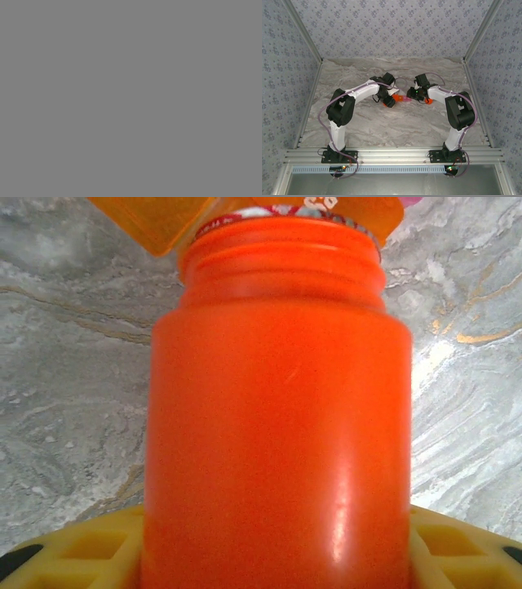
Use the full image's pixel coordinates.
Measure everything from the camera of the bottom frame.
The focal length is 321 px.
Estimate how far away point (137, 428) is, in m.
0.12
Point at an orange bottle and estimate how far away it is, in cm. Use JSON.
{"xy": [278, 443], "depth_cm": 5.3}
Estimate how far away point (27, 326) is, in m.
0.10
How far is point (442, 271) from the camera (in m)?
0.12
